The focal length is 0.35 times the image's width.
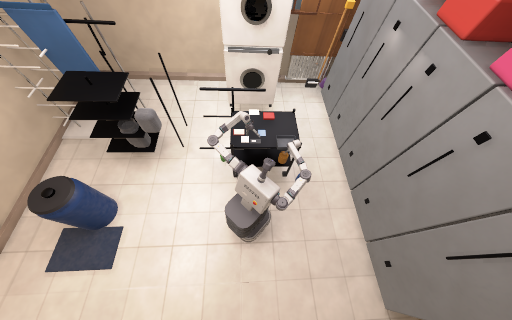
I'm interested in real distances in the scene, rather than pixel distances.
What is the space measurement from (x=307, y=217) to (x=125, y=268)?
2329 mm

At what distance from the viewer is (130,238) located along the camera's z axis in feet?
7.936

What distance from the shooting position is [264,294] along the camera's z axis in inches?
87.39

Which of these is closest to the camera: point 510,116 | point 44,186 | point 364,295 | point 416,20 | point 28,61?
point 510,116

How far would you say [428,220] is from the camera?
64.74 inches

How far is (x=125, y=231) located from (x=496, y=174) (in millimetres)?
3491

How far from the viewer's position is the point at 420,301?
1.724 meters

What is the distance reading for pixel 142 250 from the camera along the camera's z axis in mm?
2362

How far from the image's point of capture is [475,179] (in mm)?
1312

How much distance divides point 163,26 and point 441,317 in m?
4.800

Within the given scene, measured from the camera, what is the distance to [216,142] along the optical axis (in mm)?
1767

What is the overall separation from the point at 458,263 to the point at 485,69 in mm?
1365

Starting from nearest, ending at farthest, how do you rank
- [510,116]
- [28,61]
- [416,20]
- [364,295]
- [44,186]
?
[510,116] → [416,20] → [44,186] → [364,295] → [28,61]

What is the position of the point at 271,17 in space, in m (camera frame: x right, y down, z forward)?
(0.187, -1.722, 2.336)

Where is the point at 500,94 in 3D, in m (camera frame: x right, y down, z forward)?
(1.496, -0.401, 1.183)

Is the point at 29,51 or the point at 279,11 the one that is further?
the point at 29,51

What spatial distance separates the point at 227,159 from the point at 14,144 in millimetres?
2875

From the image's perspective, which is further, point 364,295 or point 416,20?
point 364,295

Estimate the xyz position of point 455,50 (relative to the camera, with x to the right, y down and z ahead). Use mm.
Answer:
(1474, -809, 1428)

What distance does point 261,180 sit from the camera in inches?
63.64

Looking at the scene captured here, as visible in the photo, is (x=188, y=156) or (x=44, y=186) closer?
(x=44, y=186)

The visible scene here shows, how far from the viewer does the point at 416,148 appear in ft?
5.749

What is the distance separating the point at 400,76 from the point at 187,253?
305.3 centimetres
